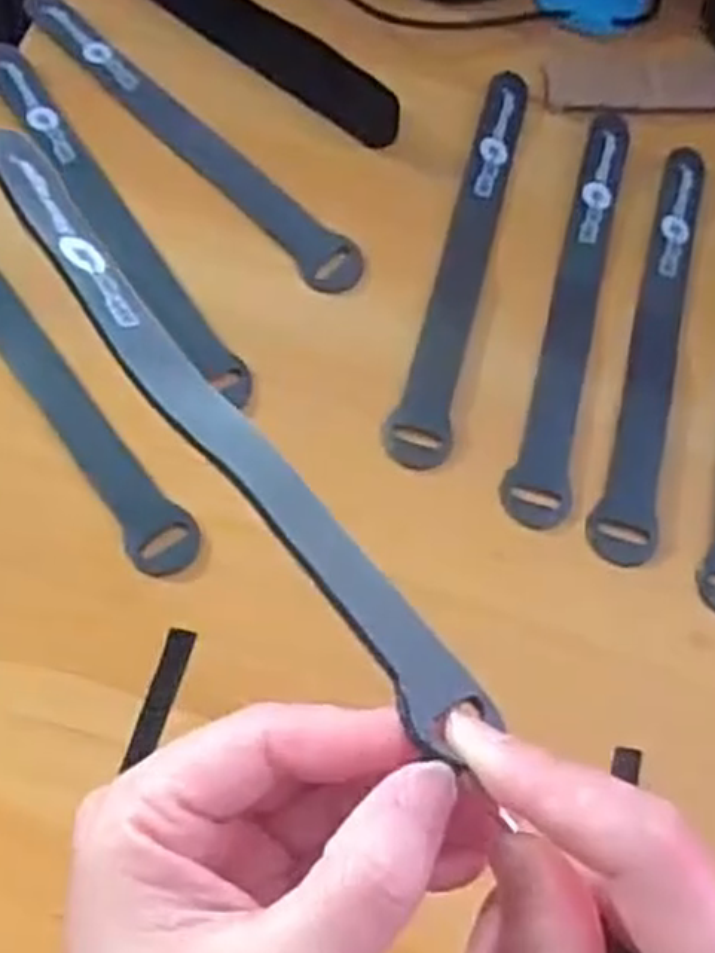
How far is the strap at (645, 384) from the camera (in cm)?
43.0
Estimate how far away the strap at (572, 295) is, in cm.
43.5
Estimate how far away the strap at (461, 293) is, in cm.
44.2
